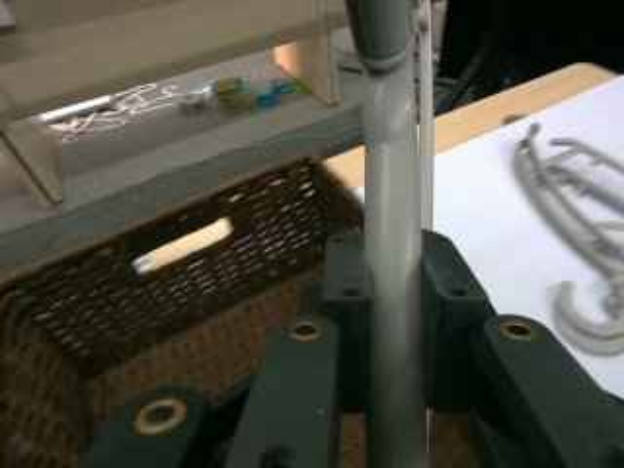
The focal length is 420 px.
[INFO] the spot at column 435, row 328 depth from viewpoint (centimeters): 8
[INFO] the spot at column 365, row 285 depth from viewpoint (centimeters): 8
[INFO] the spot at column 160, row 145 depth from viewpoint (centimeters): 185
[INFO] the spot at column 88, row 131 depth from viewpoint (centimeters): 199
